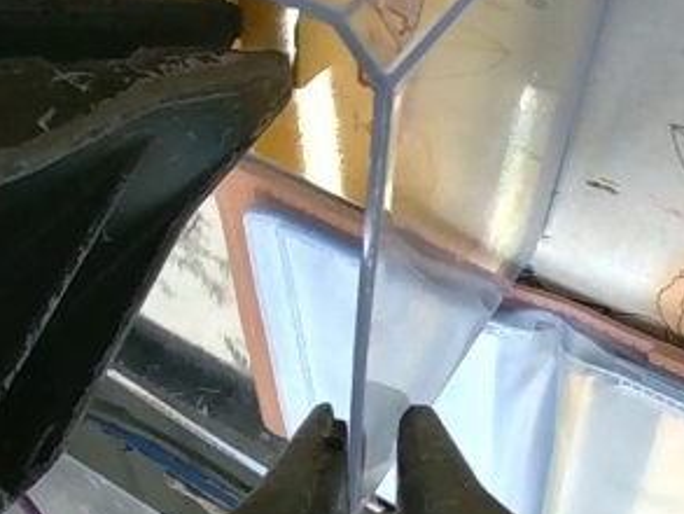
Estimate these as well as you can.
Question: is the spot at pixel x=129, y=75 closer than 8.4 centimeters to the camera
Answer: no

